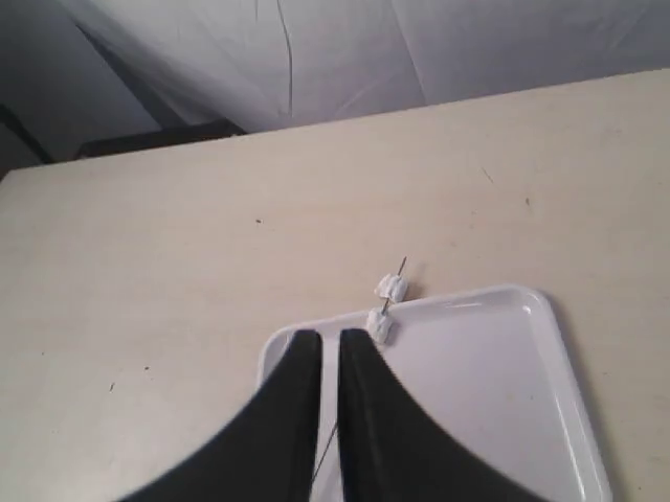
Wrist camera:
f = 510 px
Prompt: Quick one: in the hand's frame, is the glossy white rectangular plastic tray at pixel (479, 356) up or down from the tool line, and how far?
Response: Down by 6.6 in.

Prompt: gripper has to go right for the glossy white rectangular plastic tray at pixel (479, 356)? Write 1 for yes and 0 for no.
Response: 1

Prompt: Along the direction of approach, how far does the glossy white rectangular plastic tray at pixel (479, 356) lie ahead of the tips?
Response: 9.9 in.

